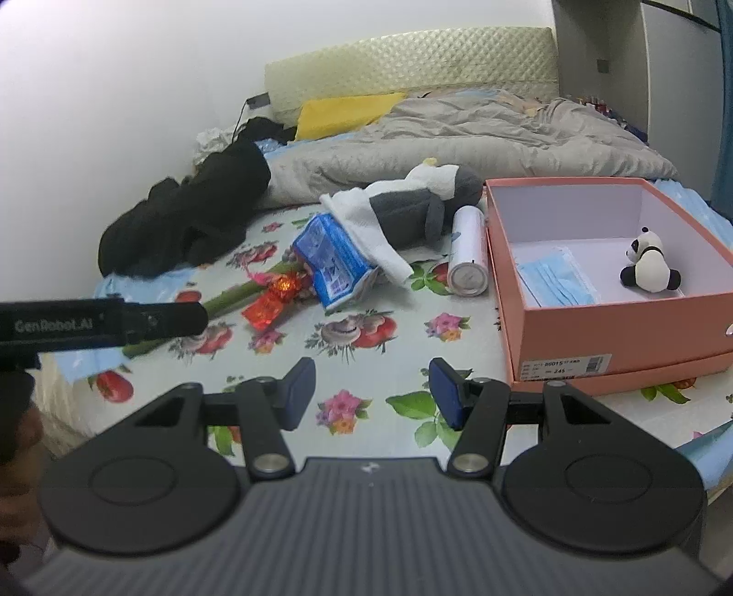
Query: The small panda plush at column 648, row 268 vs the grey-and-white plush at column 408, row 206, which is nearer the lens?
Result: The small panda plush
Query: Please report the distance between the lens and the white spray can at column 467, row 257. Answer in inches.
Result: 18.2 in
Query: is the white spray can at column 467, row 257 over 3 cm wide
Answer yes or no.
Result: Yes
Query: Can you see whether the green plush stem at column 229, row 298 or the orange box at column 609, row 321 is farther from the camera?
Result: The green plush stem
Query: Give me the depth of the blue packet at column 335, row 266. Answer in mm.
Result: 519 mm
